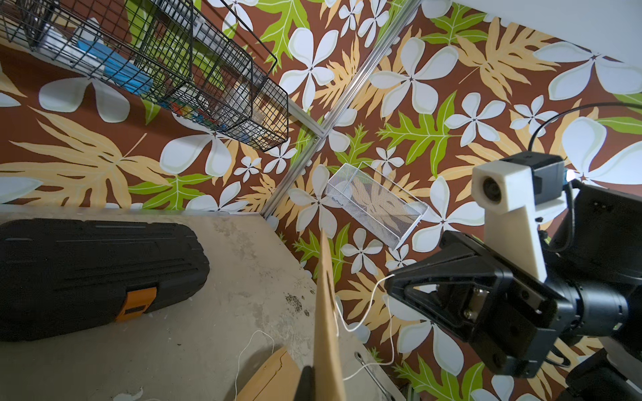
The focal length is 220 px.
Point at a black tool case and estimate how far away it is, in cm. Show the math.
Position in the image: (85, 274)
Endpoints: (104, 221), (104, 324)
Apparent size = 324 − 221 = 103 px
Actual size ≈ 13.6 cm
Distance from the camera = focal length × actual size ÷ apparent size = 220 × 13.6 ÷ 103 = 29.0 cm
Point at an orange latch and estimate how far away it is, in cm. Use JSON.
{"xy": [139, 299], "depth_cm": 30.7}
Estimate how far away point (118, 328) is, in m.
0.306
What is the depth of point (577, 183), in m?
0.163
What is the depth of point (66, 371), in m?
0.249
